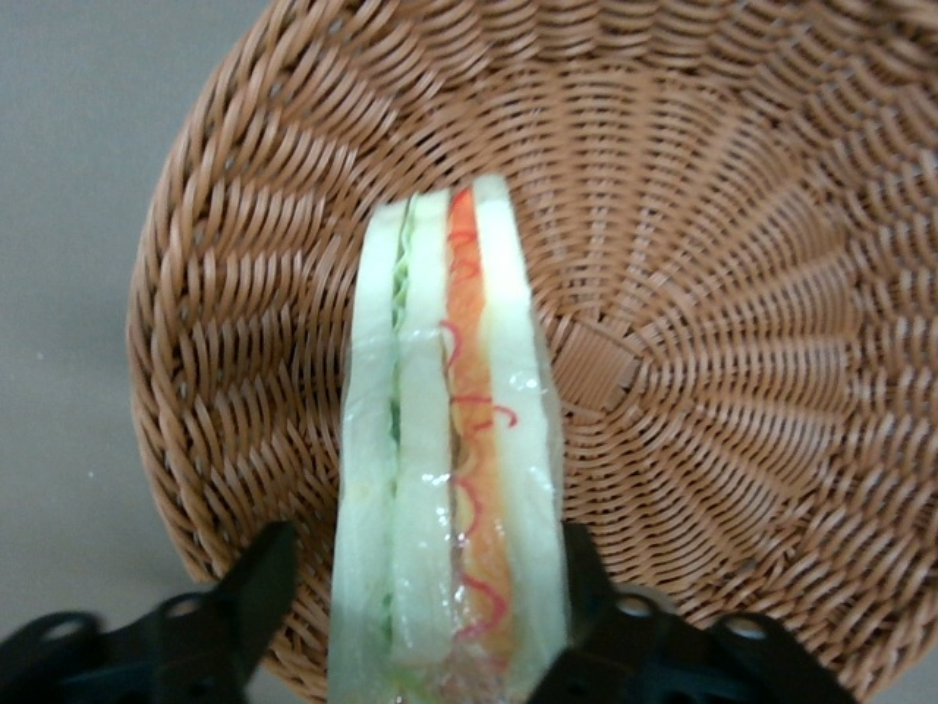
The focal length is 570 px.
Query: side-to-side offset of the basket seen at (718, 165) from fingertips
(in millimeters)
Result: right by 100 mm
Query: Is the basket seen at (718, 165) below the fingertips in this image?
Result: no
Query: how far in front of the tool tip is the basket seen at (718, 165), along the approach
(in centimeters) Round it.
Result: about 6 cm
